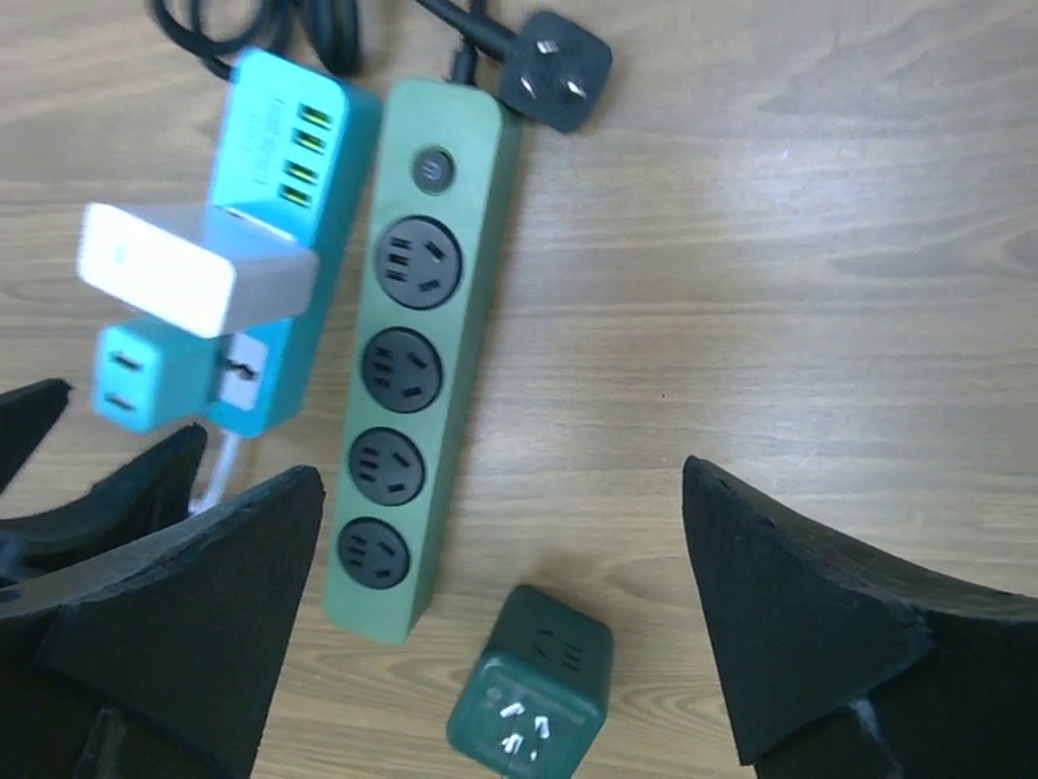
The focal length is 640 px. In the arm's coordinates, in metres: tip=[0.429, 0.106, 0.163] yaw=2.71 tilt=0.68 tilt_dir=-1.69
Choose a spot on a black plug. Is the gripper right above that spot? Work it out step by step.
Black plug: at (560, 65)
Where the gripper would land: (587, 368)
Offset right in the image ≈ -0.006 m
Offset up in the image ≈ 0.113 m
Image right, in the arm's axes = (cos(yaw), sin(yaw)) = (cos(2.71), sin(2.71)) = (-0.908, 0.418)
Image up, in the arm's axes = (-sin(yaw), cos(yaw)) = (-0.418, -0.908)
Move = offset right × image right + offset up × image up = -0.006 × (-0.908, 0.418) + 0.113 × (-0.418, -0.908) = (-0.042, -0.105) m
Target = tip + move = (0.429, 0.106) + (-0.042, -0.105) = (0.387, 0.001) m
Length of the move = √((-0.042)² + (-0.105)²) = 0.113 m
Lined up (within 0.02 m)? 0.113 ≥ 0.02, so no
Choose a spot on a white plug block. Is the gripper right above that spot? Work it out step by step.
White plug block: at (195, 270)
Where the gripper would land: (587, 368)
Offset right in the image ≈ -0.115 m
Offset up in the image ≈ 0.046 m
Image right, in the arm's axes = (cos(yaw), sin(yaw)) = (cos(2.71), sin(2.71)) = (-0.908, 0.418)
Image up, in the arm's axes = (-sin(yaw), cos(yaw)) = (-0.418, -0.908)
Move = offset right × image right + offset up × image up = -0.115 × (-0.908, 0.418) + 0.046 × (-0.418, -0.908) = (0.085, -0.090) m
Target = tip + move = (0.429, 0.106) + (0.085, -0.090) = (0.514, 0.016) m
Length of the move = √(0.085² + (-0.090)²) = 0.124 m
Lined up (within 0.02 m)? 0.124 ≥ 0.02, so no
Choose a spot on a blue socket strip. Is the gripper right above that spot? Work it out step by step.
Blue socket strip: at (279, 195)
Where the gripper would land: (587, 368)
Offset right in the image ≈ -0.118 m
Offset up in the image ≈ 0.074 m
Image right, in the arm's axes = (cos(yaw), sin(yaw)) = (cos(2.71), sin(2.71)) = (-0.908, 0.418)
Image up, in the arm's axes = (-sin(yaw), cos(yaw)) = (-0.418, -0.908)
Move = offset right × image right + offset up × image up = -0.118 × (-0.908, 0.418) + 0.074 × (-0.418, -0.908) = (0.076, -0.117) m
Target = tip + move = (0.429, 0.106) + (0.076, -0.117) = (0.505, -0.011) m
Length of the move = √(0.076² + (-0.117)²) = 0.140 m
Lined up (within 0.02 m)? 0.140 ≥ 0.02, so no
